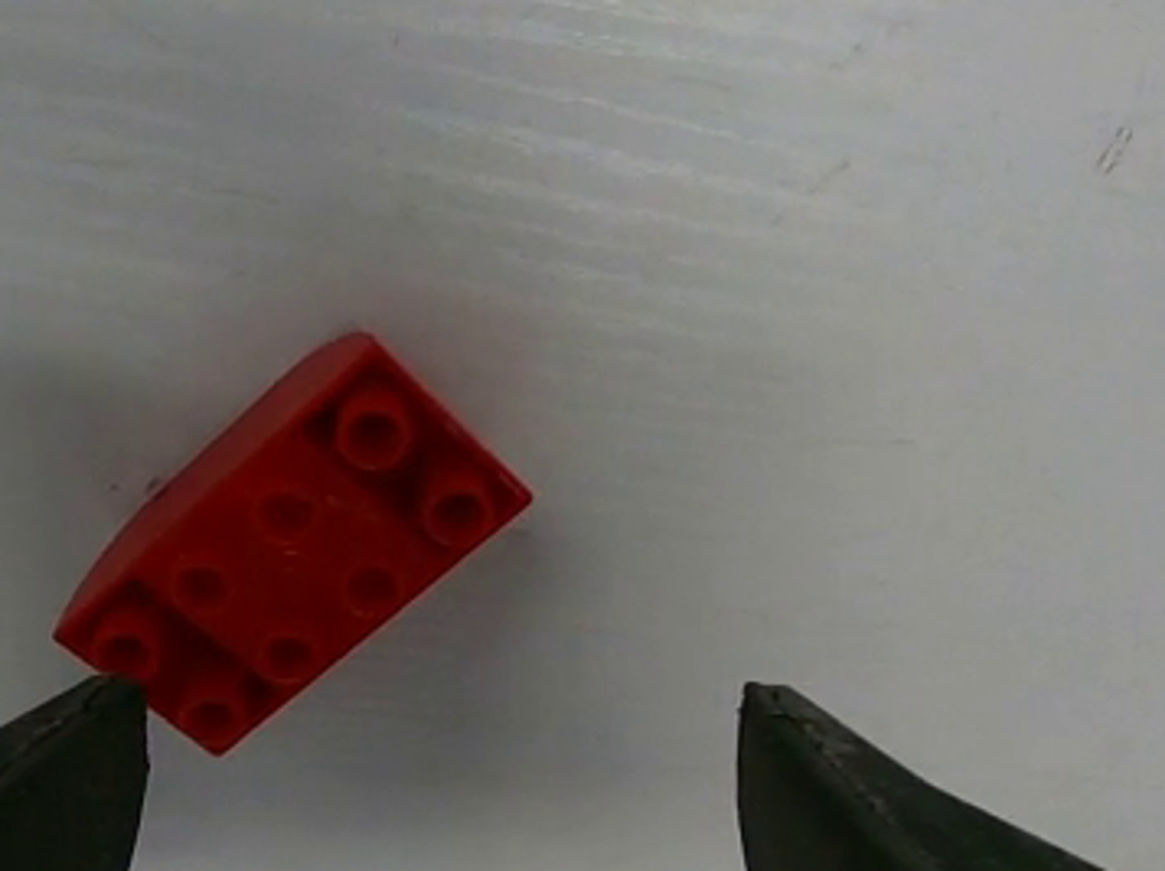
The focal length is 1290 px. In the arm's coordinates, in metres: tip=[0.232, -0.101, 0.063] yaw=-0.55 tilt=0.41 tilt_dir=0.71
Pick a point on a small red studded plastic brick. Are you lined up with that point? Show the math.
Small red studded plastic brick: pixel (344, 497)
Spot straight below the gripper: (413, 574)
Offset right in the image ~ -0.009 m
Offset up in the image ~ 0.011 m
Image right, in the arm's axes = (cos(yaw), sin(yaw)) = (cos(-0.55), sin(-0.55)) = (0.853, -0.523)
Image up, in the arm's axes = (-sin(yaw), cos(yaw)) = (0.523, 0.853)
Move = offset right * image right + offset up * image up = -0.009 * (0.853, -0.523) + 0.011 * (0.523, 0.853) = (-0.002, 0.014) m
Goal = tip + move = (0.232, -0.101) + (-0.002, 0.014) = (0.230, -0.087) m
Length of the move = sqrt((-0.002)**2 + 0.014**2) = 0.014 m
Lined up (within 0.02 m)? 0.014 < 0.02, so yes
